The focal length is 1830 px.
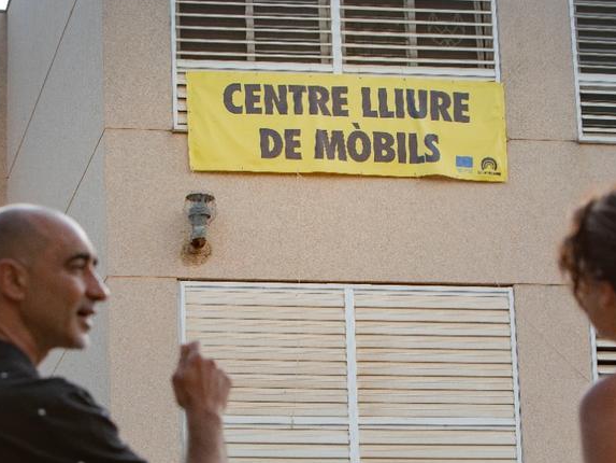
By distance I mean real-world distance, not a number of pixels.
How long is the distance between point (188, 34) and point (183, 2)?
247 mm

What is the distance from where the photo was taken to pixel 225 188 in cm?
1358

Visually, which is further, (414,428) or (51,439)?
(414,428)

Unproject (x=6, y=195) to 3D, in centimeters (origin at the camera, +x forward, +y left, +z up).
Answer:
(1803, 297, 35)

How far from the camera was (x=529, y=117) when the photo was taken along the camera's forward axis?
14.1 m

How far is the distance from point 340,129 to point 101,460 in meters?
10.3

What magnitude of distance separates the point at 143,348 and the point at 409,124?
2647 mm

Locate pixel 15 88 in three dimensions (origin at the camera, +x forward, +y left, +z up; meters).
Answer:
(18.00, 2.88, 1.40)

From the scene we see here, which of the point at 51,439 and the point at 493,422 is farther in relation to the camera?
the point at 493,422

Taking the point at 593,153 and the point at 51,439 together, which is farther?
the point at 593,153

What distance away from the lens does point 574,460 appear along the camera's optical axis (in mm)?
13603

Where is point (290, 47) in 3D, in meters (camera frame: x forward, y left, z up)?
(13.92, 0.13, 1.39)

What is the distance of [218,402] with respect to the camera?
371 centimetres

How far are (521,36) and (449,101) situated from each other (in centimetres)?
86

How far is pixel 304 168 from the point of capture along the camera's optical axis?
44.8 ft

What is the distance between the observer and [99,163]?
1361cm

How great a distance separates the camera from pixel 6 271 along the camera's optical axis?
3.86 metres

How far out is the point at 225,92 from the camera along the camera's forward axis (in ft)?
44.6

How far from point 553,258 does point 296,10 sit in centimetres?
273

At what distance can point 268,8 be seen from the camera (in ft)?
45.9

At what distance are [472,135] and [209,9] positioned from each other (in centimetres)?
224
